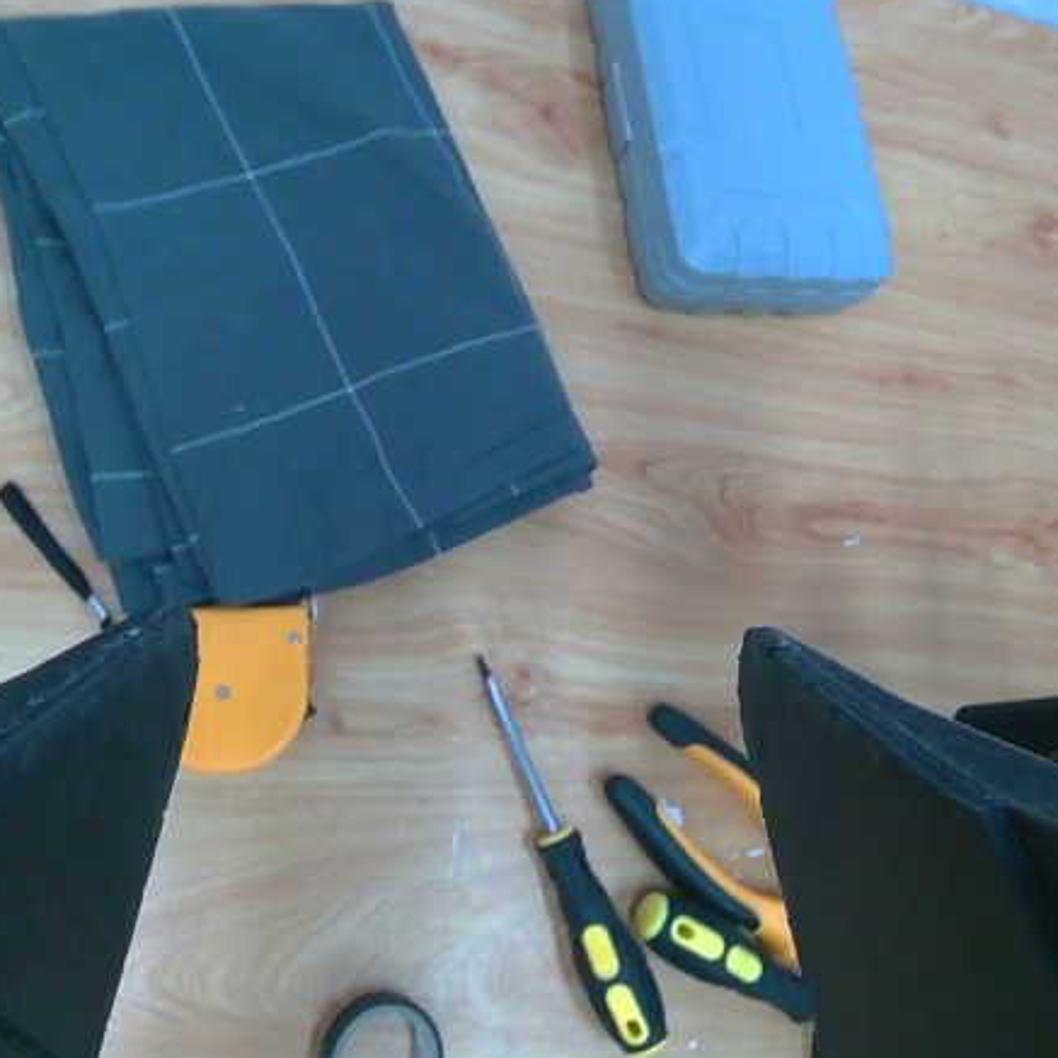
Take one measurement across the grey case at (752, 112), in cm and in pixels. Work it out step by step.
Physical size ≈ 12.2 cm
Opposite edges: (610, 138), (855, 94)
Apparent size = √((855 - 610)² + (138 - 94)²) = 249 px
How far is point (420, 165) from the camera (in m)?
0.401
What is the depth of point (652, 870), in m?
0.378
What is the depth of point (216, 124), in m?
0.378
